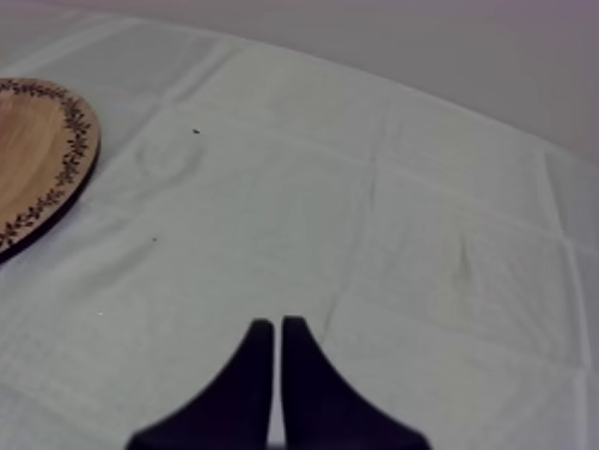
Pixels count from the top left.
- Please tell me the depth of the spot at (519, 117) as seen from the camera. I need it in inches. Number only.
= 22.5
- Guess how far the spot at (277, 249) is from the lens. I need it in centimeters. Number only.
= 34.5
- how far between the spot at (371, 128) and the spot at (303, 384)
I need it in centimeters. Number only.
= 42.8
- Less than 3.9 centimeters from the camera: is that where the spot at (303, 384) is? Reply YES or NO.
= NO
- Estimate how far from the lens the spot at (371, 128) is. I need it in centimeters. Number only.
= 48.6
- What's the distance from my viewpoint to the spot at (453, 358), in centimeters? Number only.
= 30.9
